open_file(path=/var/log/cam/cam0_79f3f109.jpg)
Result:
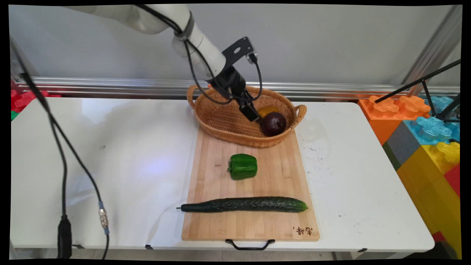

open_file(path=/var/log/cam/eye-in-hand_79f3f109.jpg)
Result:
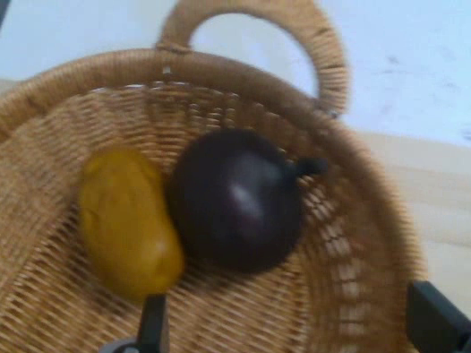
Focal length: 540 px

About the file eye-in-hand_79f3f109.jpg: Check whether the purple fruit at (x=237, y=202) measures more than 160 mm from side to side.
no

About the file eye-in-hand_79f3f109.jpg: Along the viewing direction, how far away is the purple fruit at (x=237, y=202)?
~270 mm

